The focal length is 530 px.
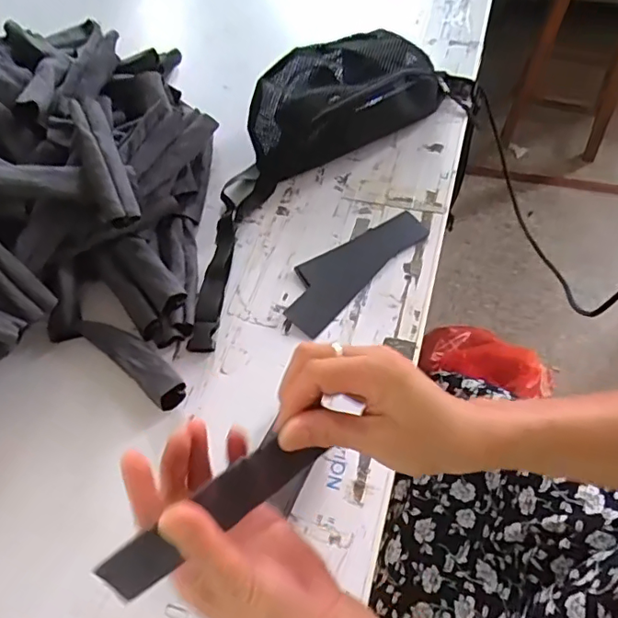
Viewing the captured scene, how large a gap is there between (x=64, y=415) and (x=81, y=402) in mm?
20

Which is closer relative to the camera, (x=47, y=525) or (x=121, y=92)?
(x=47, y=525)

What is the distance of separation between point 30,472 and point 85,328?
149 mm

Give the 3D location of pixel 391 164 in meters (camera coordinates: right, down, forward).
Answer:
(0.104, -0.183, 0.666)

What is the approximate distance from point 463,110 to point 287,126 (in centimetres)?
24.0

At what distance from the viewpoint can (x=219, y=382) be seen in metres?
0.534

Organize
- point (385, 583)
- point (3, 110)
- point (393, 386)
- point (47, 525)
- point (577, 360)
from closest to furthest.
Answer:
point (393, 386) → point (47, 525) → point (3, 110) → point (385, 583) → point (577, 360)

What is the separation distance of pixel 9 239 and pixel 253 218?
0.857ft

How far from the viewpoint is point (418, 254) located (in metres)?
0.596

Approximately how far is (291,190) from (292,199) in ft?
0.052

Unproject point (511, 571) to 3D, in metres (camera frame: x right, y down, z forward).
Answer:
(0.225, 0.291, 0.584)

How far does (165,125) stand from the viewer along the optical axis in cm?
58.8

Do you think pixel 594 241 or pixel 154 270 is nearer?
pixel 154 270

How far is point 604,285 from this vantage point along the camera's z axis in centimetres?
143.5

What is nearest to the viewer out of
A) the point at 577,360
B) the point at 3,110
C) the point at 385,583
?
the point at 3,110

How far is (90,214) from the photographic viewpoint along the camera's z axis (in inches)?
20.89

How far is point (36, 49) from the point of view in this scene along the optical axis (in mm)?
705

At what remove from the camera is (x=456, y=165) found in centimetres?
64.6

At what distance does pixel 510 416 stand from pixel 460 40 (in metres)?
0.660

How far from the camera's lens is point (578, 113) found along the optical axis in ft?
5.219

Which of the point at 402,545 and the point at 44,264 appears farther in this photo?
the point at 402,545

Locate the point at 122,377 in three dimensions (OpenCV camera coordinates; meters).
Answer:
(-0.191, 0.070, 0.541)

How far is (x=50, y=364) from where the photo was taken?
0.565 metres
